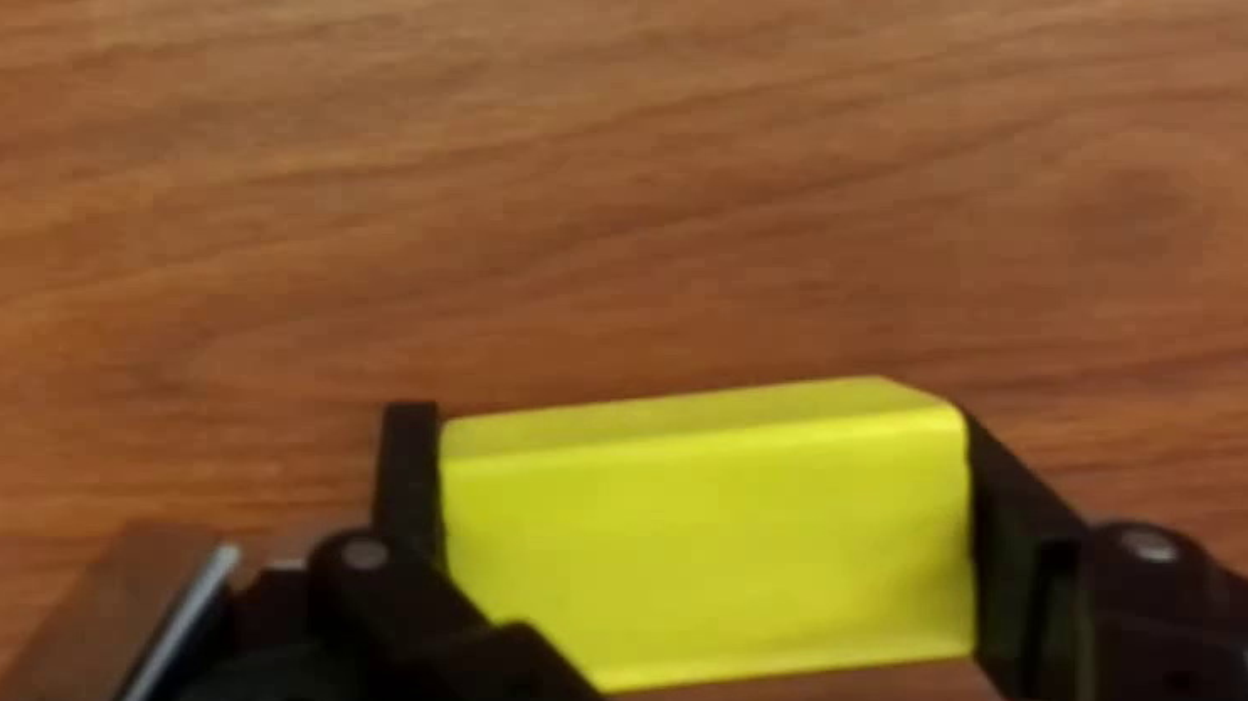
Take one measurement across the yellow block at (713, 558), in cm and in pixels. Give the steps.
Real size ≈ 3.6 cm
Edge pixels: (697, 394), (726, 681)
Size in pixels = √((726 - 697)² + (681 - 394)²) = 288 px
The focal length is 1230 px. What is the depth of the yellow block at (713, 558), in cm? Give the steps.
Depth = focal length × real size / size in pixels = 1230 × 3.6 / 288 = 15.4 cm
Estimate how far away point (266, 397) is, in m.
0.188
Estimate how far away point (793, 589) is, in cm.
14.8
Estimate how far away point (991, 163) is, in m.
0.178
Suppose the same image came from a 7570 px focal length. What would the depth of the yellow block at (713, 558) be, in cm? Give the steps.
Depth = focal length × real size / size in pixels = 7570 × 3.6 / 288 = 94.6 cm
